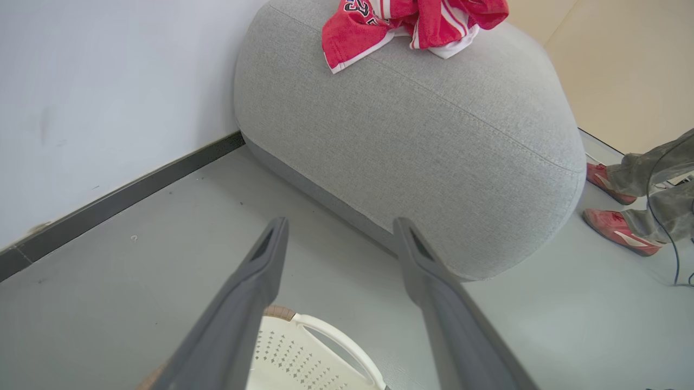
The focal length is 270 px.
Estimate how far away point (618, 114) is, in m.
1.51
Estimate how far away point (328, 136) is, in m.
0.39
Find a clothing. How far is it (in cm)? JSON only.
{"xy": [411, 17], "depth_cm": 32.9}
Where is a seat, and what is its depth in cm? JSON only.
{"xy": [422, 141], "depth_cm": 33.6}
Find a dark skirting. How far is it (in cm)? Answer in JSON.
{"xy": [135, 189], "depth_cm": 43.3}
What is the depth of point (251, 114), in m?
0.45
